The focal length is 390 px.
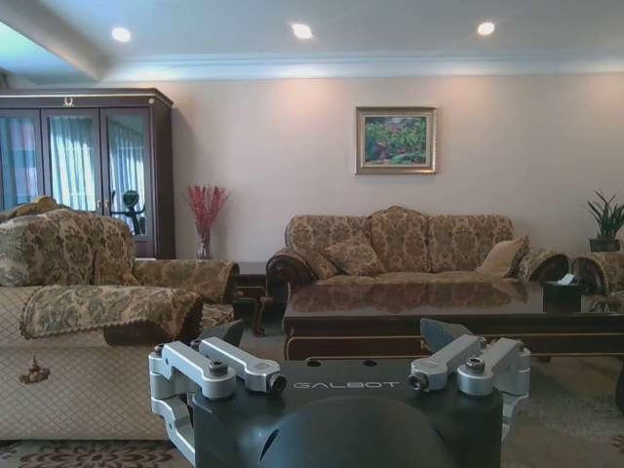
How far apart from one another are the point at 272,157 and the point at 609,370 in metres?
3.17

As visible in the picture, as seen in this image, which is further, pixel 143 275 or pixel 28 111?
pixel 28 111

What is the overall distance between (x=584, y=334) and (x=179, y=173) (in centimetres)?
354.6

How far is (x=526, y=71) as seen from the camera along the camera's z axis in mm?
3811

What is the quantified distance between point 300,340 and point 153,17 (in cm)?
289.2

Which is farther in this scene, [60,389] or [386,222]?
[386,222]

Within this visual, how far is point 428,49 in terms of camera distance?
12.212ft

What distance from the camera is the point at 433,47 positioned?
3677mm

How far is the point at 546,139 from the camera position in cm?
384.1

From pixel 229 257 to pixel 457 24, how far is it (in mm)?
2934

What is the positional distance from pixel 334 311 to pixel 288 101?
267.8 centimetres

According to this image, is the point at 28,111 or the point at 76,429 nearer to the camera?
the point at 76,429

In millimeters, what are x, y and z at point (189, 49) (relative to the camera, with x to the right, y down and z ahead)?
(-1199, -1840, 3675)

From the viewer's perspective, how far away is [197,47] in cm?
362.9

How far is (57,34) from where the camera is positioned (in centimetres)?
318.9

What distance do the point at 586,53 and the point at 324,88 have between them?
8.534 ft

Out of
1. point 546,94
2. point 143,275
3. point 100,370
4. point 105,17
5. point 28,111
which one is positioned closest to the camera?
point 100,370

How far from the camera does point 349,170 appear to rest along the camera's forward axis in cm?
388.4

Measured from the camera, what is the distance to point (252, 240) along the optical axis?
3917 millimetres

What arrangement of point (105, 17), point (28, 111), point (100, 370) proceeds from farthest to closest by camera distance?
point (28, 111)
point (105, 17)
point (100, 370)

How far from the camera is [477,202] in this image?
3880mm

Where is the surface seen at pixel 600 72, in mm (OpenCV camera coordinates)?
(2849, -1677, 3812)

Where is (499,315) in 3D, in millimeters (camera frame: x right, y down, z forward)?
(839, 339, 1738)
